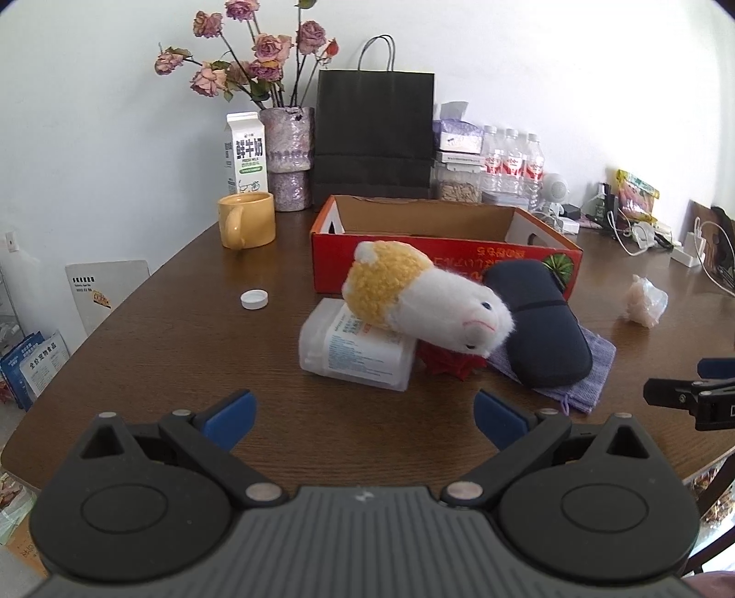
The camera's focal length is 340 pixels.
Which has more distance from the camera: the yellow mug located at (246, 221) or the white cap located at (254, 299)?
Farther: the yellow mug

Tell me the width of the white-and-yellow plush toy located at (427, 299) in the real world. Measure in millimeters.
Best guess: 48 mm.

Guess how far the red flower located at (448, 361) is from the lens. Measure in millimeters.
Around 260 mm.

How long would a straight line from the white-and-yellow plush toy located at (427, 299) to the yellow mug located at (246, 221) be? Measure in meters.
Just about 0.39 m.

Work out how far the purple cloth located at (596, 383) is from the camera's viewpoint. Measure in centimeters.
The camera is 24 cm from the purple cloth located at (596, 383).

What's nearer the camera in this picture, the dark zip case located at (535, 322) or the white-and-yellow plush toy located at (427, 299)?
The white-and-yellow plush toy sits closer.

